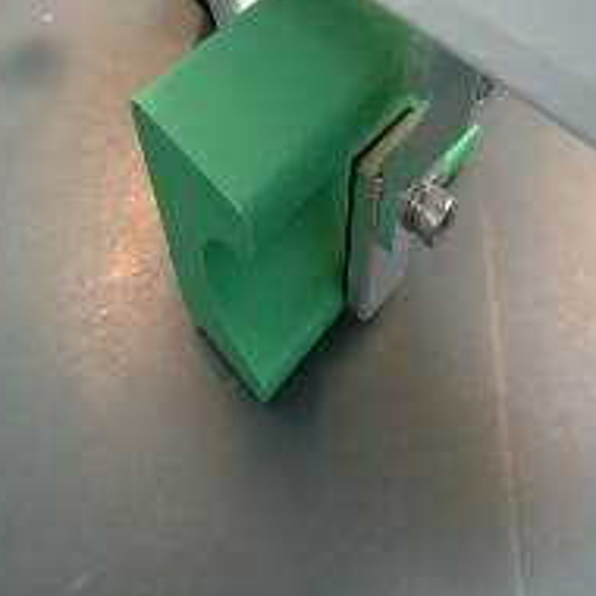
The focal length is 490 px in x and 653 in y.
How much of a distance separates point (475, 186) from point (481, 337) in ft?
0.15

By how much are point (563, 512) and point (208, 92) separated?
116mm

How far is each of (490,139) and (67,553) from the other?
0.17 meters

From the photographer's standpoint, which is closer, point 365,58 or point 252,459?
point 365,58

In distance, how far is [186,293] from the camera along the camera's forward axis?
14.0 cm

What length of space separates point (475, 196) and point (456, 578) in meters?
0.10

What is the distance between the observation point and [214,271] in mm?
125

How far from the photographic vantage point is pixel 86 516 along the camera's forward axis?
122 millimetres

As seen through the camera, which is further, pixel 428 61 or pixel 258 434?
pixel 258 434

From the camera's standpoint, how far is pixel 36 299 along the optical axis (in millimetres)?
151

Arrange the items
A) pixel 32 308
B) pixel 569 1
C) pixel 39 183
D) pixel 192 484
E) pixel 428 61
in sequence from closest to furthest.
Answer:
pixel 569 1 < pixel 428 61 < pixel 192 484 < pixel 32 308 < pixel 39 183

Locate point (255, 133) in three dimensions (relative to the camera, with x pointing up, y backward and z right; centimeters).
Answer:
(2.5, -10.0, -0.9)

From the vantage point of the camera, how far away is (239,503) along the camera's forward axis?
0.12 metres

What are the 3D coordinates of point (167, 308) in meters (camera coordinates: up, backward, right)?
(-0.003, -0.149, -0.040)

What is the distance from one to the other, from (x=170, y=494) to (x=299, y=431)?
36mm

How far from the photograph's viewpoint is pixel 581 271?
15.6 centimetres

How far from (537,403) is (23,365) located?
147mm

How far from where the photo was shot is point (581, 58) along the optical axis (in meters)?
0.06

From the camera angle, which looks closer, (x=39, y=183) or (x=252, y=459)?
(x=252, y=459)

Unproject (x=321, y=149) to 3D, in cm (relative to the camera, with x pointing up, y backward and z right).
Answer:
(2.3, -10.2, 0.5)

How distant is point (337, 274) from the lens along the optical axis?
5.78 inches

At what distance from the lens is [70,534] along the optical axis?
120 millimetres

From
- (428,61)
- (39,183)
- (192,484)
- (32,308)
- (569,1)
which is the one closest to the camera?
(569,1)
